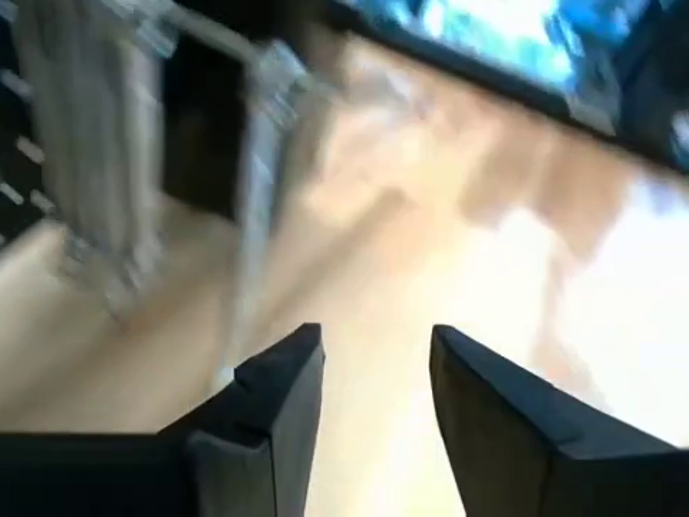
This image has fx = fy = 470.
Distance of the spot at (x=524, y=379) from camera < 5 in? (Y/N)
Y.

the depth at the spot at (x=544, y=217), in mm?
~369 mm.

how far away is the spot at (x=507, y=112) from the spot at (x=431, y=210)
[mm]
~262 mm.

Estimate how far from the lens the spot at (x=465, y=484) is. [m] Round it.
~0.08 m.

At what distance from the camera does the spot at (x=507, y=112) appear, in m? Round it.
~0.53 m.

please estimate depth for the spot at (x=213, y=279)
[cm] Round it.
~23 cm.

